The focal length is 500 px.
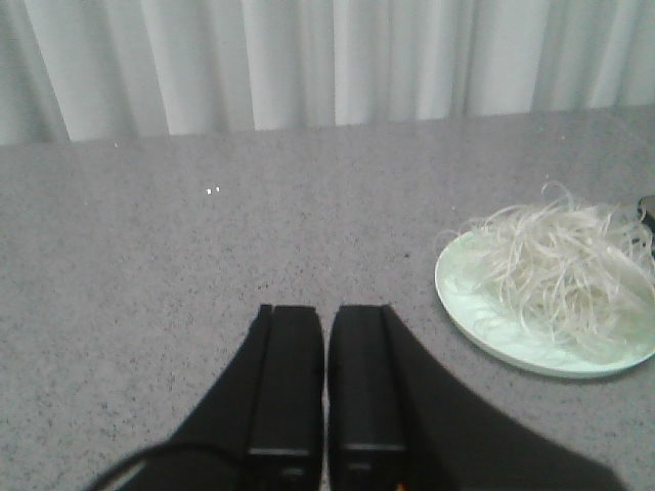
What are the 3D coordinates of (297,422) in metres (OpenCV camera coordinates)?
(-0.005, 0.031, 0.077)

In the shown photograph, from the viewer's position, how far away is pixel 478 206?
0.568 metres

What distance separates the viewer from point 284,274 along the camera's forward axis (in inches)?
19.24

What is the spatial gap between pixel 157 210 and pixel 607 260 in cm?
47.0

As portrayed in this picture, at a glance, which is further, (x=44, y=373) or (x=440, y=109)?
(x=440, y=109)

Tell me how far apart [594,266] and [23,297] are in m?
0.501

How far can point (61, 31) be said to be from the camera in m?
0.694

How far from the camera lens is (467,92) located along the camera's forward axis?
0.802 meters

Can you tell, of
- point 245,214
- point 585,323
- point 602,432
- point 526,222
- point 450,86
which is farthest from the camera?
point 450,86

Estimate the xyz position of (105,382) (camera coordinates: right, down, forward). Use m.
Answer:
(-0.174, 0.124, 0.395)

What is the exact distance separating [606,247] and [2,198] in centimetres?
67.7

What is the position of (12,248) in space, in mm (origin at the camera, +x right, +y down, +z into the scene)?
(-344, 27, 552)

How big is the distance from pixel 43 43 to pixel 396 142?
0.508m

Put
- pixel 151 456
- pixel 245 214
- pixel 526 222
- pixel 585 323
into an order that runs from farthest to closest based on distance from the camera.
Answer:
pixel 245 214, pixel 526 222, pixel 585 323, pixel 151 456

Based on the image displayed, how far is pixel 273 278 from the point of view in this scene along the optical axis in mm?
484

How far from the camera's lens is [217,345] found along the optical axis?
0.419 m

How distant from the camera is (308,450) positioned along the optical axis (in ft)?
0.238

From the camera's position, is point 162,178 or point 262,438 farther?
point 162,178

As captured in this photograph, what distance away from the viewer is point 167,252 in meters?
0.529

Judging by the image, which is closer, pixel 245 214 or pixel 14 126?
pixel 245 214

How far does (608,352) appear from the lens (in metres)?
0.373

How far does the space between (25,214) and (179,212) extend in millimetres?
190

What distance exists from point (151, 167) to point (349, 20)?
1.112 ft
